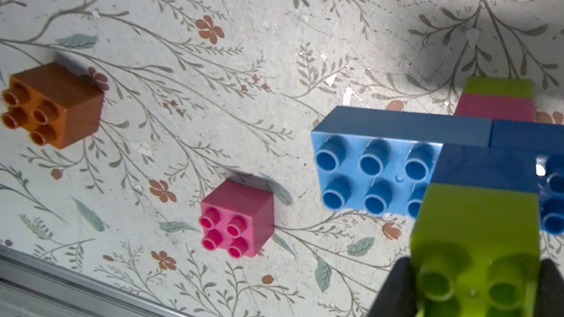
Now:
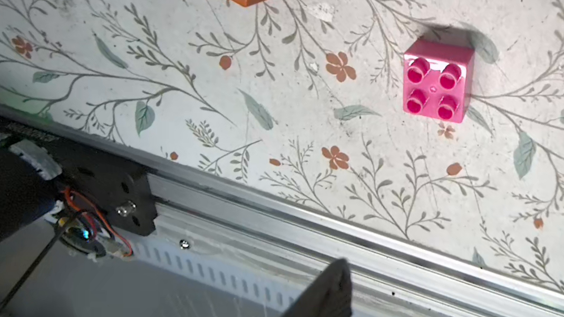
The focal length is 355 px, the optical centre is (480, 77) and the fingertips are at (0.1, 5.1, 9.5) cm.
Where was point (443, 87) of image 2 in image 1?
[230, 234]
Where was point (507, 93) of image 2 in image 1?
[303, 228]
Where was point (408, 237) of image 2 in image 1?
out of view
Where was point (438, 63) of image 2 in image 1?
[229, 212]
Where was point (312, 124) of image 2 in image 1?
[141, 231]
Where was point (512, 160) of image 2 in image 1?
[314, 278]
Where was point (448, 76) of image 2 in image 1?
[234, 226]
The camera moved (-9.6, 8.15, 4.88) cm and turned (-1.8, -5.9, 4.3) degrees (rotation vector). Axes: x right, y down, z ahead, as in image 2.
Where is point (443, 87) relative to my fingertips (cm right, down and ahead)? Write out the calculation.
In image 1: (230, 234)
Lens distortion: small
Without the rotation = (230, 234) rotated by (1.8, 5.9, -4.3) degrees = (295, 227)
Disparity in x = 295 − 443 = -148 px
Pixels from centre = 295 − 480 = -185 px
Depth = (focal length × move right − pixels from centre × move ahead) ÷ disparity = (355 × (-9.6) − (-185) × 4.88) ÷ (-148) = (-3408 − (-902.8)) ÷ (-148) = -2505.2 ÷ (-148) = 16.9 cm
Right of the camera = (x − centre x) × depth ÷ focal length = (443 − 480) × 16.9 ÷ 355 = -1.8 cm
Down from the camera = (y − centre y) × depth ÷ focal length = (87 − 77) × 16.9 ÷ 355 = 0.5 cm
From the fingertips = (right, down, depth) − fingertips = (-1.8, 0.5, 16.9) − (0.1, 5.1, 9.5) = (-1.9, -4.6, 7.4) cm
Is that point where the fingertips would close? no
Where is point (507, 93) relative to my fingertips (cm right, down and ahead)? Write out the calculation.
In image 1: (303, 228)
Lens distortion: small
Without the rotation = (303, 228) rotated by (1.8, 5.9, -4.3) degrees = (359, 220)
Disparity in x = 359 − 507 = -148 px
Pixels from centre = 359 − 480 = -121 px
Depth = (focal length × move right − pixels from centre × move ahead) ÷ disparity = (355 × (-9.6) − (-121) × 4.88) ÷ (-148) = (-3408 − (-590.48)) ÷ (-148) = -2817.52 ÷ (-148) = 19.0 cm
Right of the camera = (x − centre x) × depth ÷ focal length = (507 − 480) × 19.0 ÷ 355 = 1.4 cm
Down from the camera = (y − centre y) × depth ÷ focal length = (93 − 77) × 19.0 ÷ 355 = 0.9 cm
From the fingertips = (right, down, depth) − fingertips = (1.4, 0.9, 19.0) − (0.1, 5.1, 9.5) = (1.3, -4.2, 9.5) cm
Is that point where the fingertips would close? no
